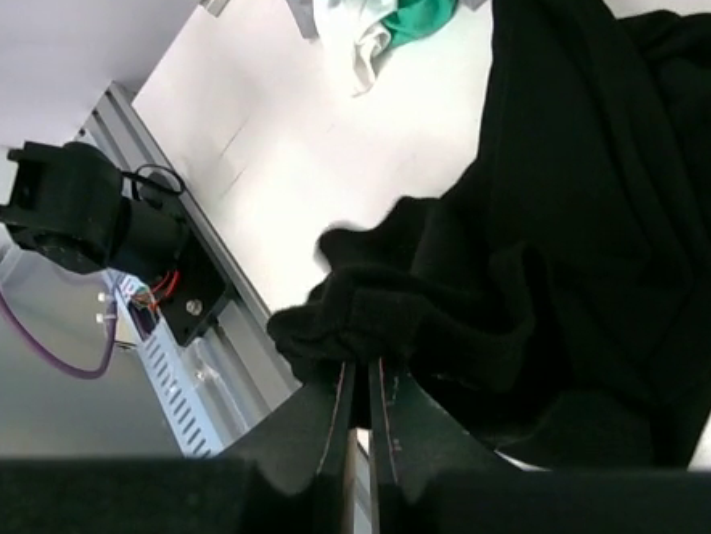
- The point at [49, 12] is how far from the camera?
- 67.8 cm
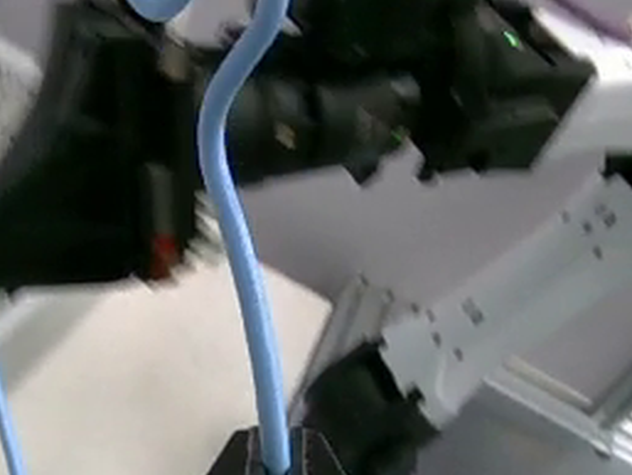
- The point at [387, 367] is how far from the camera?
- 64.8 cm
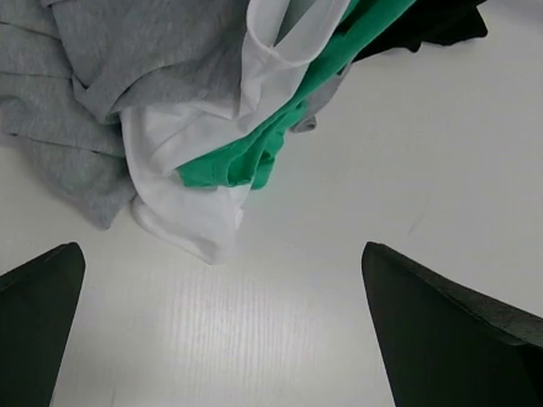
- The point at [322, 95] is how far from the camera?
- 42.5 cm
